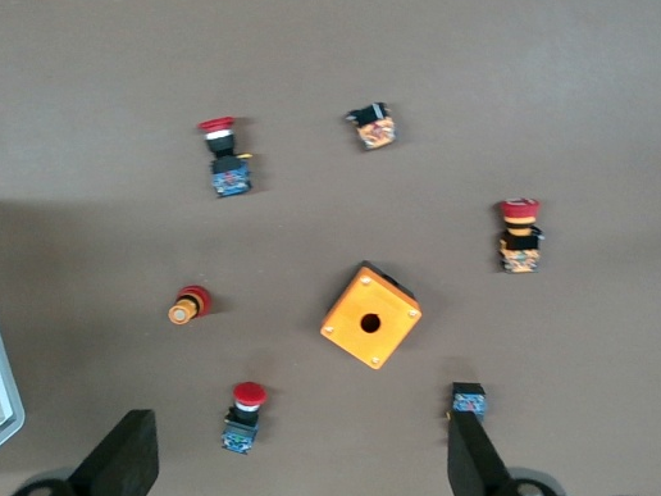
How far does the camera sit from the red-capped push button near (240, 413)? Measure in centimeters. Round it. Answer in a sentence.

From the lens, the red-capped push button near (240, 413) is about 57 cm away.

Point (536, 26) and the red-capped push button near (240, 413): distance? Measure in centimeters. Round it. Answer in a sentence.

The direct distance between point (536, 26) and the red-capped push button near (240, 413) works out to 52 cm.

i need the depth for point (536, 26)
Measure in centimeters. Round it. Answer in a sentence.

In this image, the depth of point (536, 26) is roughly 49 cm.

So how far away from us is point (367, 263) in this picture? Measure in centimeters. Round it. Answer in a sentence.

In this image, the depth of point (367, 263) is roughly 55 cm.

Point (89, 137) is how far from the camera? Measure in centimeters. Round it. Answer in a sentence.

In this image, the depth of point (89, 137) is roughly 54 cm.

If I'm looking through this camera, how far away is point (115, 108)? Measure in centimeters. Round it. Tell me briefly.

Point (115, 108) has a depth from the camera of 53 cm.

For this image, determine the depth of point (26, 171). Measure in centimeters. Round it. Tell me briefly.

The range from the camera to point (26, 171) is 55 cm.

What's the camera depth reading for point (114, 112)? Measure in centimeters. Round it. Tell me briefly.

In camera coordinates, point (114, 112) has a depth of 53 cm.

